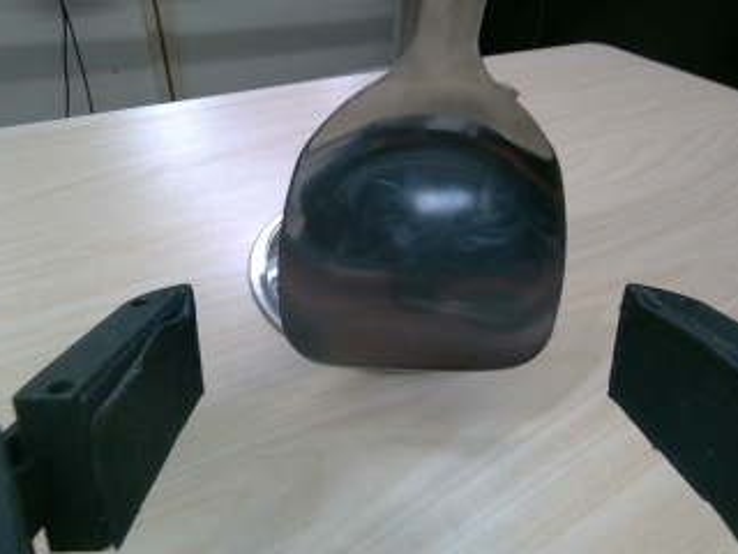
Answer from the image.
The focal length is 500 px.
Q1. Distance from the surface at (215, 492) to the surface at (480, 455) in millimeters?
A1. 98 mm

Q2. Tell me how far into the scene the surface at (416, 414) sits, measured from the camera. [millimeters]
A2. 203 mm

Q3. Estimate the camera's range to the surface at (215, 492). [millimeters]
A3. 172 mm

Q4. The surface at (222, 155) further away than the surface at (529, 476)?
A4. Yes

